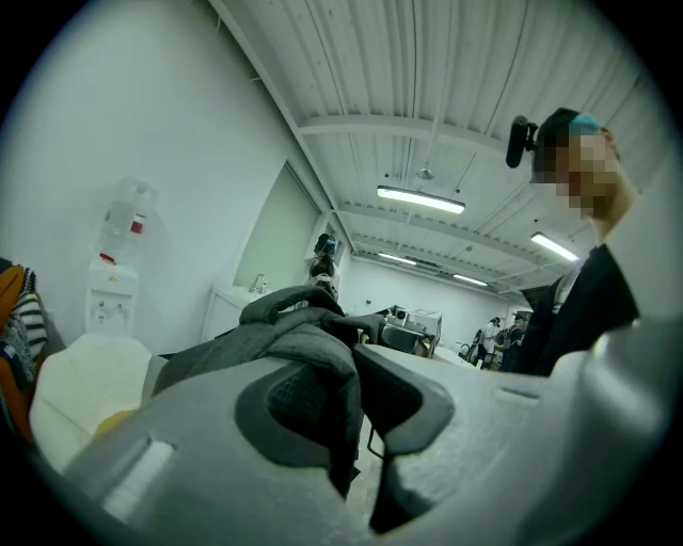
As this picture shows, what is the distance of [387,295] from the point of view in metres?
4.52

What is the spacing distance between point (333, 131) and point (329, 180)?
1117mm

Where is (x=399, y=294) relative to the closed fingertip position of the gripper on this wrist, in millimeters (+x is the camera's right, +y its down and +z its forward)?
(1658, 701, 4367)

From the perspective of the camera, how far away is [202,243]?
43.18 inches

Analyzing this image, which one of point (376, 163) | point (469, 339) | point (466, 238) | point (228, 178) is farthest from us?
point (469, 339)

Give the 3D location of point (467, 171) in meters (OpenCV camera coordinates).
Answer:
(1.537, -1.197, 1.488)

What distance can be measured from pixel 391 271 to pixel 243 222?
4.04 meters

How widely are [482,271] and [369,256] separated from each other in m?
3.35

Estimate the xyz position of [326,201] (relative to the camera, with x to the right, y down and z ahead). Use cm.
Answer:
(-31.5, -133.8, 301.9)

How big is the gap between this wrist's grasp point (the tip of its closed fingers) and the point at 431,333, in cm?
20.0

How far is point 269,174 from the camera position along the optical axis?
5.203 ft

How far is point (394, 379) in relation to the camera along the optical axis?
0.07 m

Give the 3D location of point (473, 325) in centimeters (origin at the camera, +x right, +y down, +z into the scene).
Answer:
(400.8, 174.6, 397.2)

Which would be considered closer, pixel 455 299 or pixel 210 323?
pixel 210 323

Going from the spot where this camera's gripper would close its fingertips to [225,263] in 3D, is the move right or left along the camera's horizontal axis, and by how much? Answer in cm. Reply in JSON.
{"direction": "left", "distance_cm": 114.6}

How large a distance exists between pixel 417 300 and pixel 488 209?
3082 mm

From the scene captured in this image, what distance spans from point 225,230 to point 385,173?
7.106 feet

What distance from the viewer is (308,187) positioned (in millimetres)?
2478

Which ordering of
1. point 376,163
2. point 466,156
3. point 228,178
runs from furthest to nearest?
point 376,163 → point 466,156 → point 228,178

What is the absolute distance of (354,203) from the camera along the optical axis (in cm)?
317.3

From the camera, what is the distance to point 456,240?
312.9cm

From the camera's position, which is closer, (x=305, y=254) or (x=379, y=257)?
(x=305, y=254)

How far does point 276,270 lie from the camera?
8.065ft

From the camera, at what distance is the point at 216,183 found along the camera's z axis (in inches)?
41.59

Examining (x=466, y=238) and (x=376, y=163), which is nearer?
(x=376, y=163)

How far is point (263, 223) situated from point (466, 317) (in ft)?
18.54

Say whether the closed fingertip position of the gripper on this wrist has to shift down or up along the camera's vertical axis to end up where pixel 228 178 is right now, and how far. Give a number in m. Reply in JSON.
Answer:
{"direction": "up", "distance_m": 0.862}
